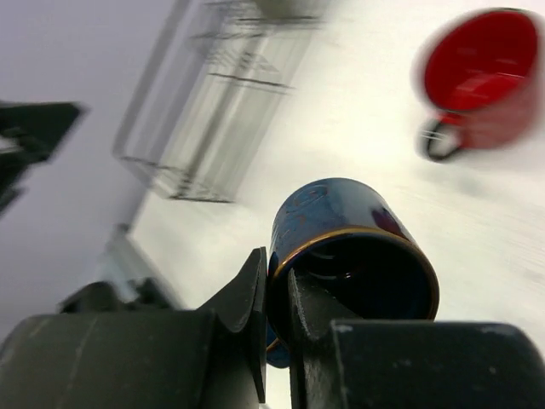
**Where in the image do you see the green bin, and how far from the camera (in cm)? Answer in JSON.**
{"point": null, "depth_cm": null}

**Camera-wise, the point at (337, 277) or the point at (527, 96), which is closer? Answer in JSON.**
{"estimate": "point at (337, 277)"}

